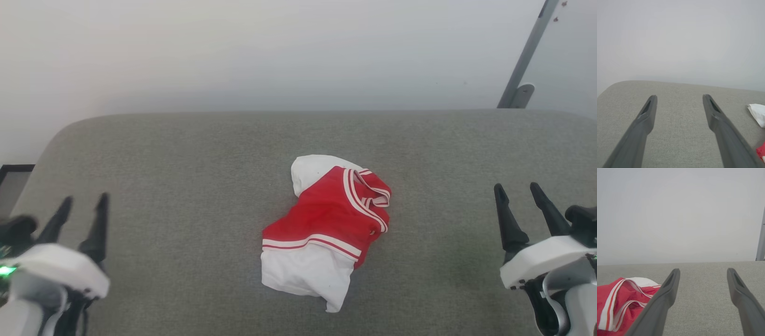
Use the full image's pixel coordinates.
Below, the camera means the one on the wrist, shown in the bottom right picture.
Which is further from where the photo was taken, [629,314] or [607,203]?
[607,203]

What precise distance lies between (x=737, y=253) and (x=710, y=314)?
41.8 centimetres

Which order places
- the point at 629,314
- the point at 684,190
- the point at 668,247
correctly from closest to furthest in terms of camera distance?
1. the point at 629,314
2. the point at 684,190
3. the point at 668,247

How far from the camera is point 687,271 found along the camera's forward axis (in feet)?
1.358

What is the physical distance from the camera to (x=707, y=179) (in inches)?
18.37

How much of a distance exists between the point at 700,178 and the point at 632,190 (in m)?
0.303

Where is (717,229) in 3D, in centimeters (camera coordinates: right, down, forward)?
(17.9, -11.0, 54.7)

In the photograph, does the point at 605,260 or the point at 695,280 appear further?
the point at 605,260

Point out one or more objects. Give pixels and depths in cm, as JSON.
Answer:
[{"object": "garment", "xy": [608, 305], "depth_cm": 23.5}]

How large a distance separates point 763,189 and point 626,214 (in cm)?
64.0

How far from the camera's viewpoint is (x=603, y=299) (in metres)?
0.252

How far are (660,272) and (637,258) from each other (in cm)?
33.0

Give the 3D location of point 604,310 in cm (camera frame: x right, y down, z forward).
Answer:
(-13.8, 10.6, 23.0)

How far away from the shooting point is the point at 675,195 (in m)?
0.522

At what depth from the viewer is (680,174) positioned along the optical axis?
0.480 meters

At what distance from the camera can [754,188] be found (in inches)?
17.42

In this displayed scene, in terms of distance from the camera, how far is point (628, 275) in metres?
0.451

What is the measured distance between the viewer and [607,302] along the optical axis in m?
0.242
